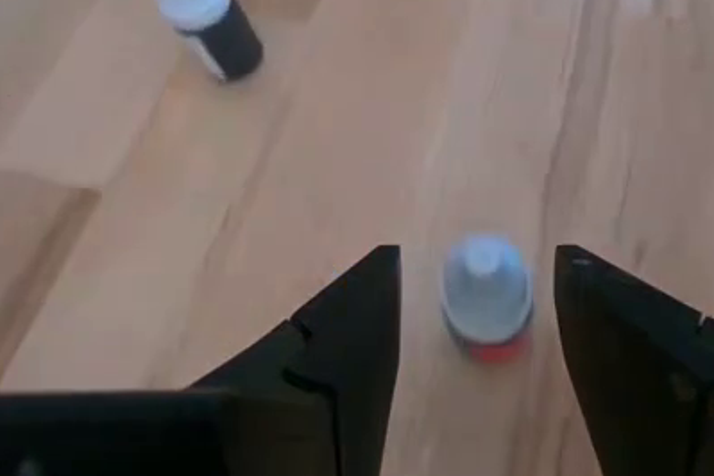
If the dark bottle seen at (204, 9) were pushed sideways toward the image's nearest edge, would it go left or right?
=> left
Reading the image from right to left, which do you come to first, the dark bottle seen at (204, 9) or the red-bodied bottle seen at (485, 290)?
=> the red-bodied bottle
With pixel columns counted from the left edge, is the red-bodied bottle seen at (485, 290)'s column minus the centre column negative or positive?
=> positive
